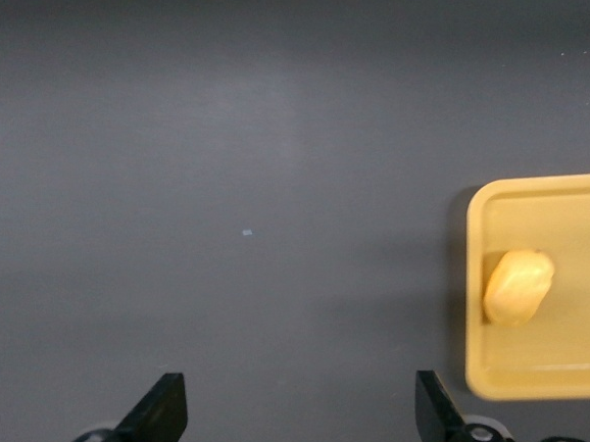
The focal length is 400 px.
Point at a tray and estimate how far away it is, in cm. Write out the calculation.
Position in the image: (583, 346)
Edges: (558, 177), (558, 397)
Apparent size = 397 - 177 = 220 px
Actual size ≈ 26.3 cm
Distance from the camera = focal length · actual size / apparent size = 400 · 26.3 / 220 = 47.8 cm
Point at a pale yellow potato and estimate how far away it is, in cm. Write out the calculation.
Position in the image: (522, 277)
Edges: (495, 323), (538, 251)
Apparent size = √((538 - 495)² + (323 - 251)²) = 84 px
Actual size ≈ 9.2 cm
Distance from the camera = focal length · actual size / apparent size = 400 · 9.2 / 84 = 43.8 cm
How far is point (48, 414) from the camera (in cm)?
55.2
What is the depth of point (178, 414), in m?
0.14
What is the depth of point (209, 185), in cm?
47.2
